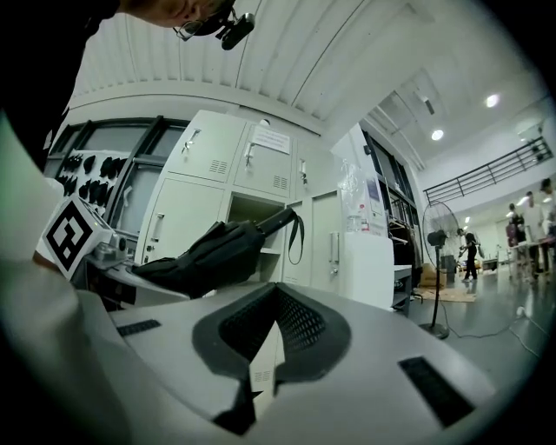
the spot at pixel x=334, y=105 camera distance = 1.29 meters.
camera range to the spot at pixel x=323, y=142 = 1.63 meters.
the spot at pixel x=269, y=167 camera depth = 0.61 meters.
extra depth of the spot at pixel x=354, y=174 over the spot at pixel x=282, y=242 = 0.43 meters.
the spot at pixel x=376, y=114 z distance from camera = 2.79 meters.
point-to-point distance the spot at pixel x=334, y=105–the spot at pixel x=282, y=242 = 1.88 meters.
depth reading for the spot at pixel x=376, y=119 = 2.94 meters.
